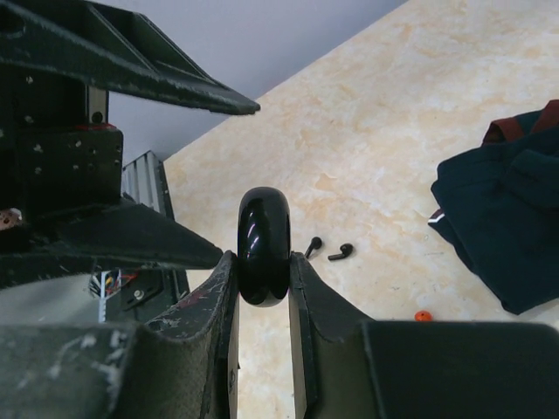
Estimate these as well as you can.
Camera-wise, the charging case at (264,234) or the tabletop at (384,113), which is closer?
charging case
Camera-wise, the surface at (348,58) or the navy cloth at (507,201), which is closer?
navy cloth at (507,201)
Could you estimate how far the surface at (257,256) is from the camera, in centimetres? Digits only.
12.0
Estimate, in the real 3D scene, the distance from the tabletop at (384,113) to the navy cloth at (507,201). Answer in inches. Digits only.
10.2
